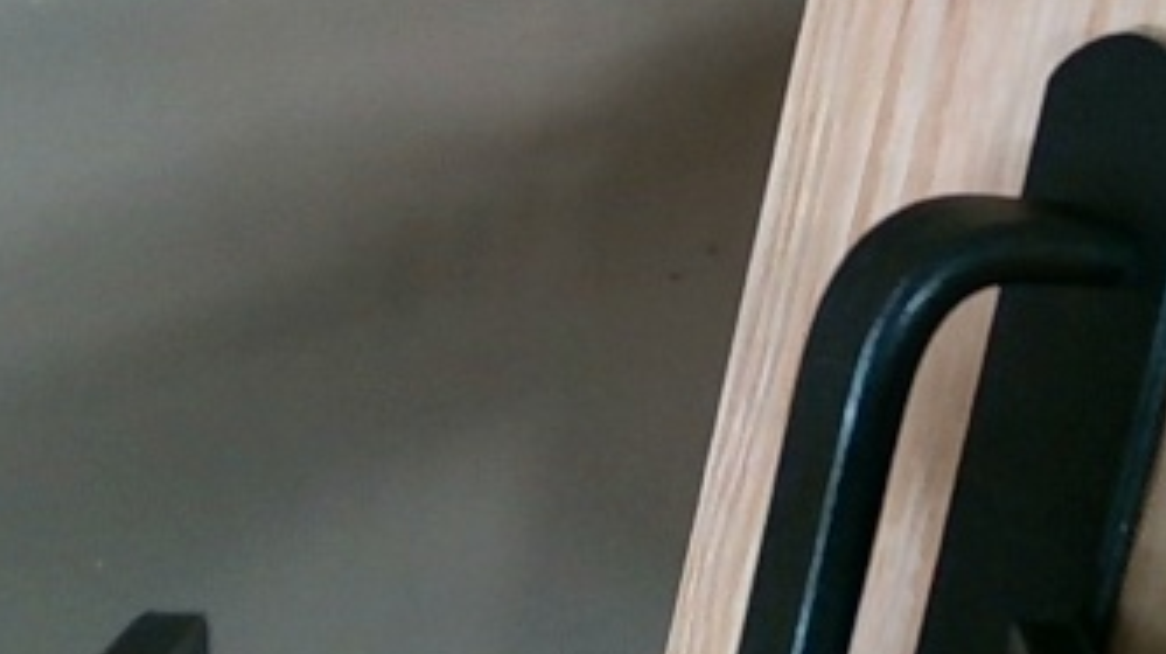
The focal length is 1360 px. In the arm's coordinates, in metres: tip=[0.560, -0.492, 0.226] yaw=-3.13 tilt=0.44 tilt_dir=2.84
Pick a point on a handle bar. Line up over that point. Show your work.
Handle bar: at (828, 536)
Spot straight below the gripper: (300, 109)
Error right in the picture ≈ 0.022 m
Error up in the picture ≈ 0.008 m, after correcting for the viewing angle (in raw pixels, the point is below the landing spot)
Picture right, in the arm's axes = (cos(yaw), sin(yaw)) = (cos(-3.13), sin(-3.13)) = (-1.000, -0.012)
Picture up, in the arm's axes = (-sin(yaw), cos(yaw)) = (0.012, -1.000)
Move = error right × picture right + error up × picture up = 0.022 × (-1.000, -0.012) + 0.008 × (0.012, -1.000) = (-0.022, -0.008) m
Target = tip + move = (0.560, -0.492) + (-0.022, -0.008) = (0.538, -0.500) m
Length of the move = √((-0.022)² + (-0.008)²) = 0.023 m
Lined up before the move (within 0.02 m)? 0.023 ≥ 0.02, so no
